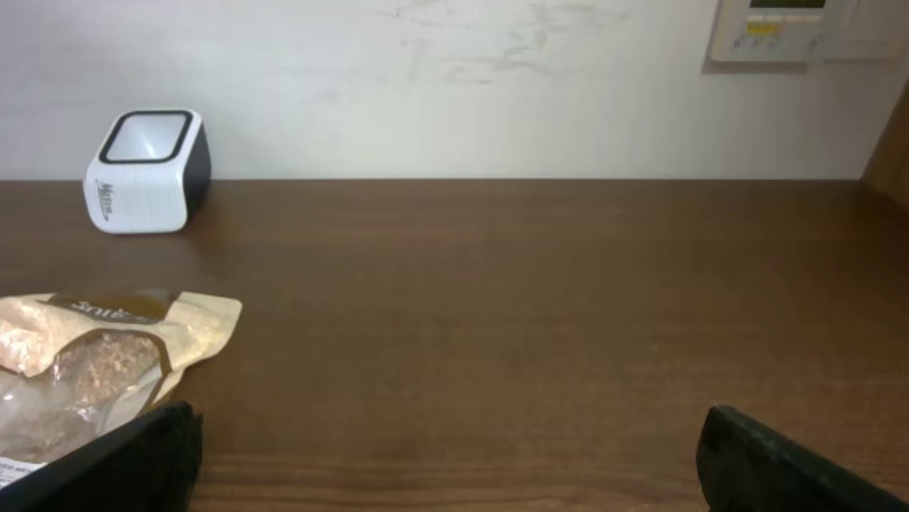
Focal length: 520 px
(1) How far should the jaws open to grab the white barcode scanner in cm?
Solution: 11.6 cm
